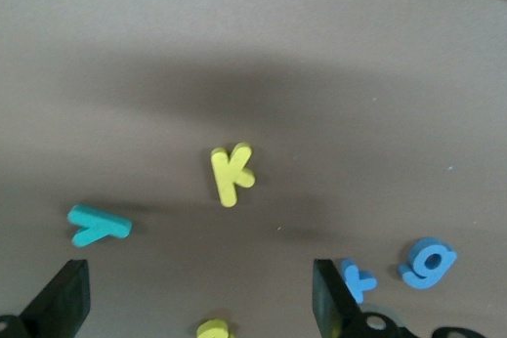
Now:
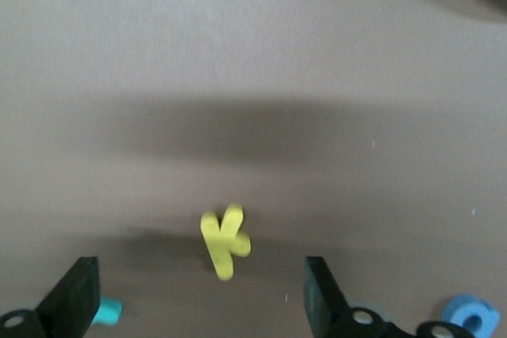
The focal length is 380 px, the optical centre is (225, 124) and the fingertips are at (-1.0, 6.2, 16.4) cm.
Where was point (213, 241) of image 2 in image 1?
[221, 172]
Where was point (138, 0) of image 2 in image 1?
out of view
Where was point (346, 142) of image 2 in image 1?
[349, 96]
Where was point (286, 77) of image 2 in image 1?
[305, 30]
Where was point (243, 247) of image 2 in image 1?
[248, 180]
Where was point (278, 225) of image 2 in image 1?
[281, 163]
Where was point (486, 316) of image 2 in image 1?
[446, 255]
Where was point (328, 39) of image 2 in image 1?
out of view
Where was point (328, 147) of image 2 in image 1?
[333, 99]
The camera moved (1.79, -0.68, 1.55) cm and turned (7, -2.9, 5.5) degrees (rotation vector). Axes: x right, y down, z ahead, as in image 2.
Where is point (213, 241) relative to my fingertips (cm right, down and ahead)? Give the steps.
Same point in image 1: (221, 172)
Lens distortion: small
Corrected for the turn = (221, 172) rotated by (-7, 2.9, -5.5) degrees = (247, 219)
Parallax in x = 247 - 213 = 34 px
Pixels from centre = 247 - 225 = 22 px
Depth = (focal length · move right - pixels from centre · move ahead) / parallax = (380 · 1.79 - 22 · 1.55) / 34 = (680.2 - 34.1) / 34 = 646.1 / 34 = 19.0 cm
Right of the camera = (x - centre x) · depth / focal length = (213 - 225) · 19.0 / 380 = -0.6 cm
Down from the camera = (y - centre y) · depth / focal length = (241 - 124) · 19.0 / 380 = 5.8 cm
Offset = (right, down, depth) - fingertips = (-0.6, 5.8, 19.0) - (-1.0, 6.2, 16.4) = (0.4, -0.4, 2.6) cm
Between the fingers? no
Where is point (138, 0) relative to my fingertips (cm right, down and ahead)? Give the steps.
Same point in image 1: out of view, so can't triangulate
Estimated depth ≈ 17.8 cm
Right of the camera = (x - centre x) · depth / focal length = (138 - 225) · 17.8 / 380 = -4.1 cm
Down from the camera = (y - centre y) · depth / focal length = (0 - 124) · 17.8 / 380 = -5.8 cm
Offset = (right, down, depth) - fingertips = (-4.1, -5.8, 17.8) - (-1.0, 6.2, 16.4) = (-3.1, -12.0, 1.4) cm
Between the fingers? no
